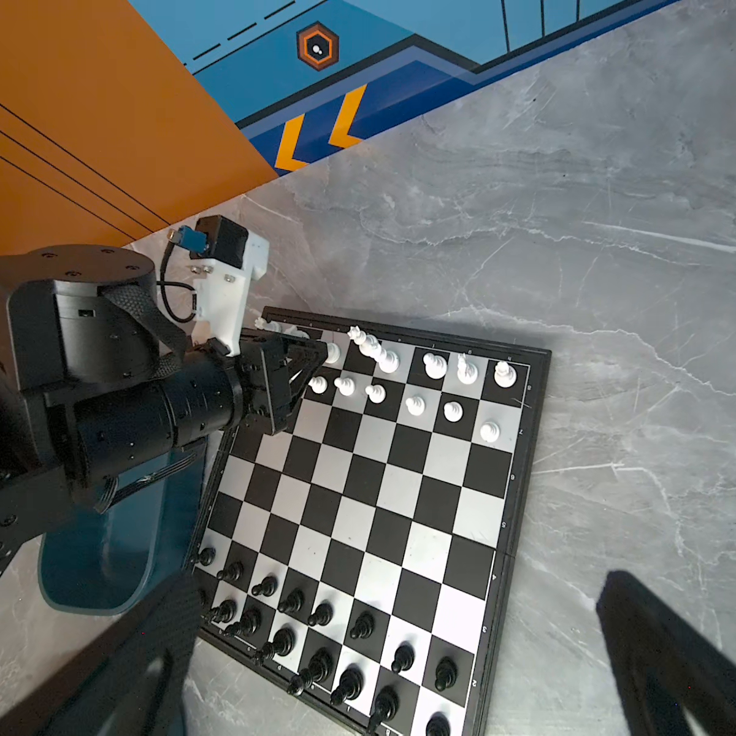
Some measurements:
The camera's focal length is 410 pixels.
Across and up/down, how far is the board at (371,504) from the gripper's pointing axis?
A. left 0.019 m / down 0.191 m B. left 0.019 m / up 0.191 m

A. left 0.019 m / down 0.191 m

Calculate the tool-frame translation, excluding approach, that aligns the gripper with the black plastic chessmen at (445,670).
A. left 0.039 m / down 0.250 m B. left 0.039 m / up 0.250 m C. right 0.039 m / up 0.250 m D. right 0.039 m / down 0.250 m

D. right 0.039 m / down 0.250 m

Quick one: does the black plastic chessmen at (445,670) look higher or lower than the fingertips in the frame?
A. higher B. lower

B. lower

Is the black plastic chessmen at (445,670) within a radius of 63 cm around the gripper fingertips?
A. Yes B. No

A. Yes

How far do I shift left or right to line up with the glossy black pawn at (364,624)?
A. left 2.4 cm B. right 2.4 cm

A. left 2.4 cm

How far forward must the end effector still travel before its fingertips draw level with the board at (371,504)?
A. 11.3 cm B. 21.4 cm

B. 21.4 cm

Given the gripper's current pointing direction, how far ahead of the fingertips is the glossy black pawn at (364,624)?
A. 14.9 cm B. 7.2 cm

A. 14.9 cm

